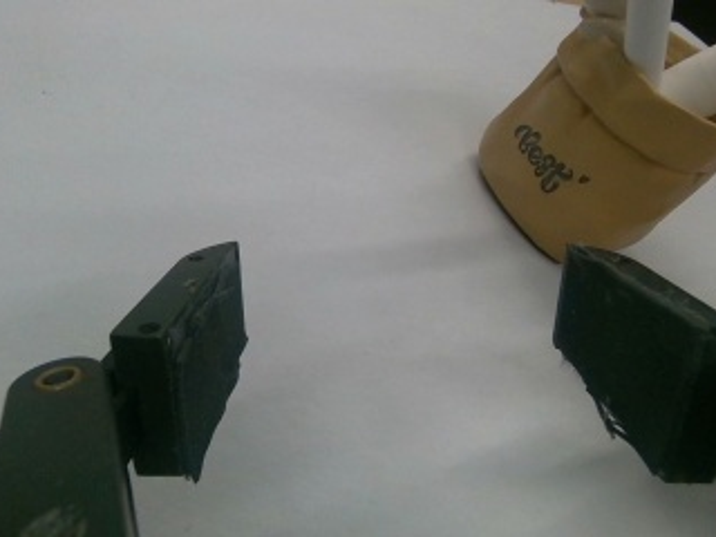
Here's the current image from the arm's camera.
### Estimate the depth separation of point (412, 198) relative to point (399, 435). (Unit: millimetres)
67 mm

### Compute the depth of point (435, 206) in camera coordinates. (Unit: millimetres)
210 mm

### How much further away from here is point (696, 258) than point (30, 92) (millimetres)?
78 mm

### Please report the distance between the lens and point (34, 117). (Unit: millimetres)
169 mm

